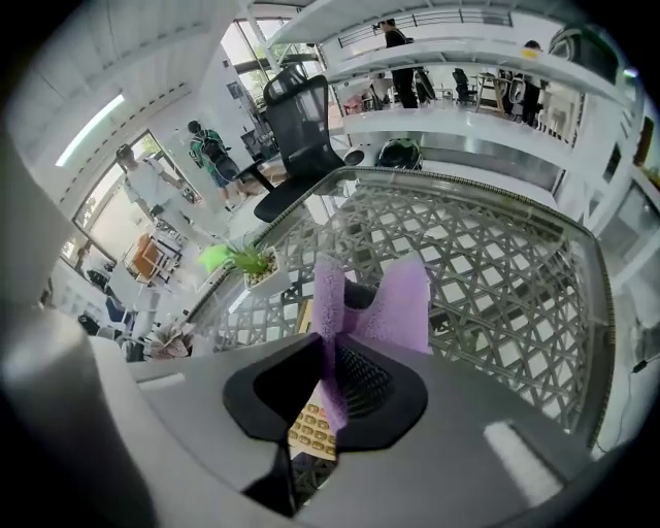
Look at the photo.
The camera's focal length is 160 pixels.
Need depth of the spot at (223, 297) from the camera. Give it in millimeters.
261 millimeters
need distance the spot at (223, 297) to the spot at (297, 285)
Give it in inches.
6.6 inches
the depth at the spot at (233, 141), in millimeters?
2632 millimeters
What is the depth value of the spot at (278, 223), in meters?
0.339 meters
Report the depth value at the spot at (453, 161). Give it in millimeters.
971 millimeters
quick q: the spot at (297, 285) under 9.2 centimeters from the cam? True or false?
false
